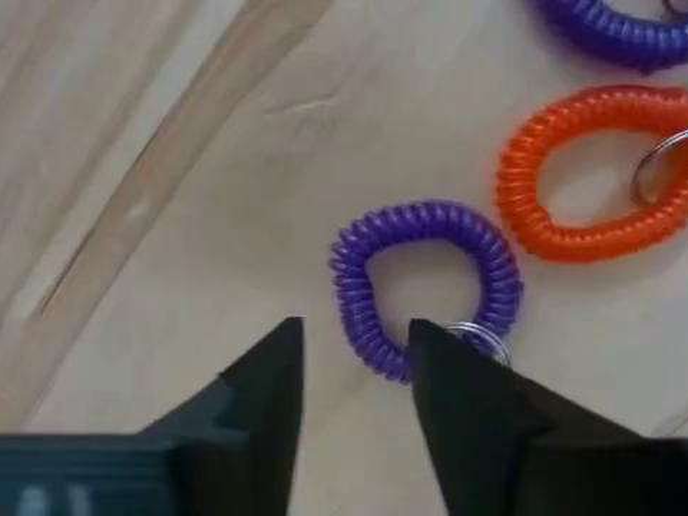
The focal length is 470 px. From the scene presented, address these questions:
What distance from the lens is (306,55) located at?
11.2 cm

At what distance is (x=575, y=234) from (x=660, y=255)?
0.119 feet

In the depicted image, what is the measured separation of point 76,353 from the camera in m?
0.130

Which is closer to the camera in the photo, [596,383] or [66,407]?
[66,407]

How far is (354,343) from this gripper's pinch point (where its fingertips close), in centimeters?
2.0

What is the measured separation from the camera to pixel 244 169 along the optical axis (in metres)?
0.119

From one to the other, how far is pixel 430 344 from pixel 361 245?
0.037 metres

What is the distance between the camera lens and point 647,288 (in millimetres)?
145

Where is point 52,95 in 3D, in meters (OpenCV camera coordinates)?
(-0.070, -0.039, 0.107)

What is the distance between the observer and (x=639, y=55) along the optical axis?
0.365 feet

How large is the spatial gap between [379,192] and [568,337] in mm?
77

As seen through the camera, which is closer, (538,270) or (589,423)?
(589,423)

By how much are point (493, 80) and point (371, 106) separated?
3.1cm

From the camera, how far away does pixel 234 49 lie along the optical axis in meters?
0.109

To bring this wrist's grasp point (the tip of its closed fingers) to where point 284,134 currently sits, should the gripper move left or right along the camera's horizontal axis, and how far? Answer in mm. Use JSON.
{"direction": "left", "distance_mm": 20}

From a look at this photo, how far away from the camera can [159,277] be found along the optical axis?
0.411 feet

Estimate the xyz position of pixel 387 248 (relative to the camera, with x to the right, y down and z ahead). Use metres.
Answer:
(0.012, -0.003, 0.128)

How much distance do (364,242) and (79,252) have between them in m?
0.076

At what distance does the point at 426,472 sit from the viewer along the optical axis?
15.9 centimetres

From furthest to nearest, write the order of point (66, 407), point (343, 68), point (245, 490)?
point (66, 407), point (343, 68), point (245, 490)

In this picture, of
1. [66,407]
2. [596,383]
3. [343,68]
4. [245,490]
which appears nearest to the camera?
[245,490]

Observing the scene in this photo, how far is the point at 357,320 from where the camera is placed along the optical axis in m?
0.125

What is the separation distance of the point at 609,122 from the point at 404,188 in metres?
0.053

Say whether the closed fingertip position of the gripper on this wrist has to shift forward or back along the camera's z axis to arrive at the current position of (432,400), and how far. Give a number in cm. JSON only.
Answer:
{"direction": "back", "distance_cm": 2.1}

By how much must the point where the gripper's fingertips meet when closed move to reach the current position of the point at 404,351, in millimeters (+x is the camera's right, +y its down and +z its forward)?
(12, 6, 23)

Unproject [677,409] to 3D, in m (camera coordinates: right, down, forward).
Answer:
(0.114, 0.052, 0.163)
